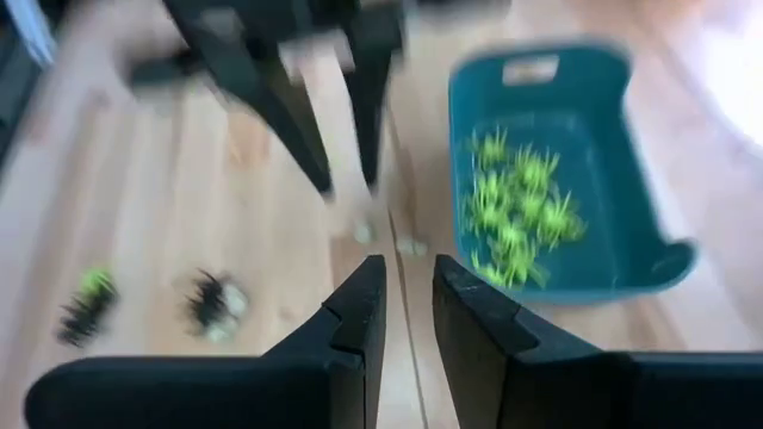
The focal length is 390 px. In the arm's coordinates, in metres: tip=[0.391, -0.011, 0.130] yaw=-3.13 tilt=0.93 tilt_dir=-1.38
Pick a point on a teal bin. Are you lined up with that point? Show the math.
Teal bin: pixel (544, 93)
Where the gripper would land if lowered vertically: (450, 361)
Offset right in the picture ≈ 0.081 m
Offset up in the picture ≈ 0.166 m
Picture right, in the arm's axes = (cos(yaw), sin(yaw)) = (cos(-3.13), sin(-3.13)) = (-1.000, -0.012)
Picture up, in the arm's axes = (-sin(yaw), cos(yaw)) = (0.012, -1.000)
Move = offset right * picture right + offset up * picture up = 0.081 * (-1.000, -0.012) + 0.166 * (0.012, -1.000) = (-0.079, -0.167) m
Goal = tip + move = (0.391, -0.011) + (-0.079, -0.167) = (0.312, -0.178) m
Length of the move = sqrt((-0.079)^2 + (-0.167)^2) = 0.185 m
Lined up (within 0.02 m)? 0.185 >= 0.02, so no
